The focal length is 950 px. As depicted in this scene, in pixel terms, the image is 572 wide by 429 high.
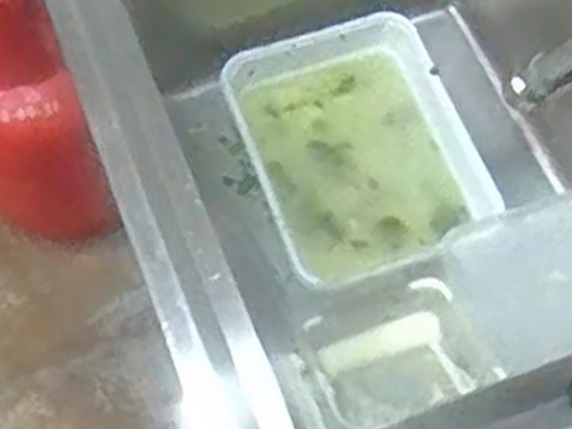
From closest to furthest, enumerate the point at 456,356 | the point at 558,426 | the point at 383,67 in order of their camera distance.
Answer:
1. the point at 558,426
2. the point at 456,356
3. the point at 383,67

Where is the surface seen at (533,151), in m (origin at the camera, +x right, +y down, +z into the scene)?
(0.273, -0.069, 1.056)

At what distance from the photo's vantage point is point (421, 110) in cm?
104.6

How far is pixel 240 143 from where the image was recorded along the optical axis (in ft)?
3.494

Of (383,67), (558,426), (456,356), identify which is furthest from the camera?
(383,67)

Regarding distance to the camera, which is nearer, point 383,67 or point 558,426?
point 558,426

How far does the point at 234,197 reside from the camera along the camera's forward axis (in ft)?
3.409

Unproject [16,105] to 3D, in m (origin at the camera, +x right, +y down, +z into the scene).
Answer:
(-0.356, -0.144, 1.249)

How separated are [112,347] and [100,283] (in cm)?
10.5

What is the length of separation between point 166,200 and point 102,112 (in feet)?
0.318

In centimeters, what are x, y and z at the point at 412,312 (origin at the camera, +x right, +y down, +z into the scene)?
(12.9, 10.0, 96.6)

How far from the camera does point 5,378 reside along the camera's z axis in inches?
57.62

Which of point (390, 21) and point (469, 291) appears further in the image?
point (390, 21)

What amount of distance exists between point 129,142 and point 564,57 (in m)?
0.427

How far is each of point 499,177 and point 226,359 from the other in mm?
514

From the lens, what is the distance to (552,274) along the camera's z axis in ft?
3.109

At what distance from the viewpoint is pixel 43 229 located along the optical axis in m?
1.552

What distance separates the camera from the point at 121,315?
148.6 centimetres

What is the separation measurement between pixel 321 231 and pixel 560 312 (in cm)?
25.5

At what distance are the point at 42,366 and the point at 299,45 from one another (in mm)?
703

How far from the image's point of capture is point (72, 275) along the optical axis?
152.2 cm

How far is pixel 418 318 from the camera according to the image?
0.966 m
